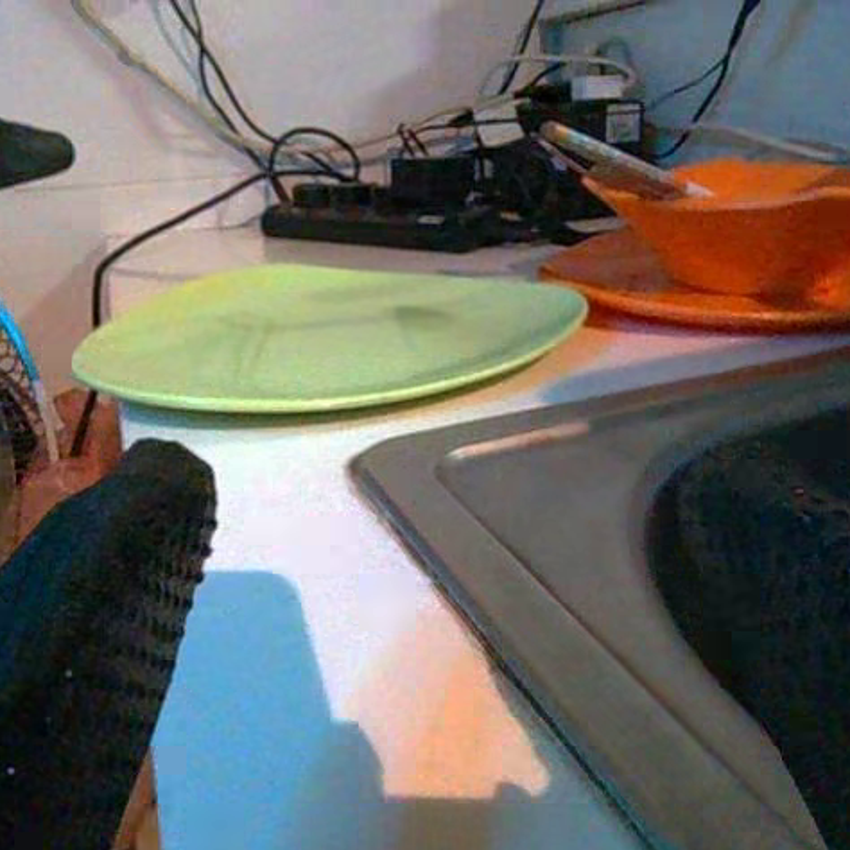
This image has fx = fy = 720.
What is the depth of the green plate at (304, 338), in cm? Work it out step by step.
Physical size ~ 22.2 cm
Opposite edges: (86, 338), (563, 338)
Apparent size = 563 - 86 = 477 px
Distance = focal length * physical size / apparent size = 720 * 22.2 / 477 = 33.5 cm
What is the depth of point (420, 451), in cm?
22.6
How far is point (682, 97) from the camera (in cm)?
66.6
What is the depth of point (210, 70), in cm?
73.1
